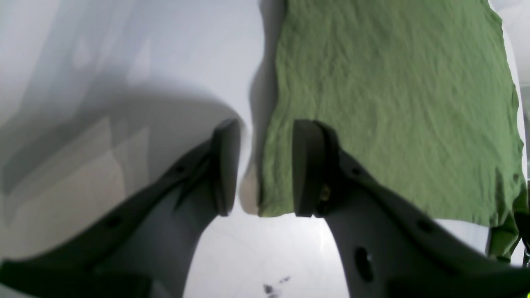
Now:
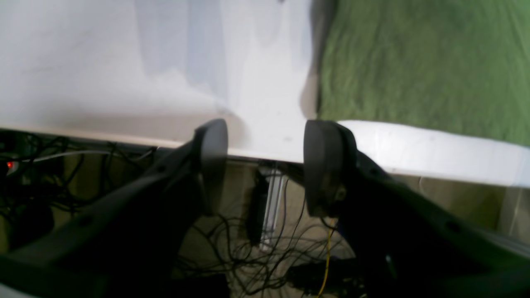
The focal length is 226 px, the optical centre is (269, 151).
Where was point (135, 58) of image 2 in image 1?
out of view
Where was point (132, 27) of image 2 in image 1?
out of view
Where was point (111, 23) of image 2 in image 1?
out of view
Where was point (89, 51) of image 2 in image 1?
out of view
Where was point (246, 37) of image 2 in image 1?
out of view
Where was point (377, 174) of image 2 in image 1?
on the gripper
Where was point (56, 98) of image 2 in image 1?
out of view
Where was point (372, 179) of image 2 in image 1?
on the gripper
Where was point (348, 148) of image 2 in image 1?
on the gripper
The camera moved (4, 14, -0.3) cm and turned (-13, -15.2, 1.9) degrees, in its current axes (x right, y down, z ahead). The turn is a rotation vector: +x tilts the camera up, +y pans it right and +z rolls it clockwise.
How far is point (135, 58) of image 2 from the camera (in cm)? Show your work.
Match in image 1: out of view, so can't triangulate
Estimated depth ≈ 11.9 cm
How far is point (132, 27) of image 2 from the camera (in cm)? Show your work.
Match in image 1: out of view, so can't triangulate
Estimated depth ≈ 11.7 cm
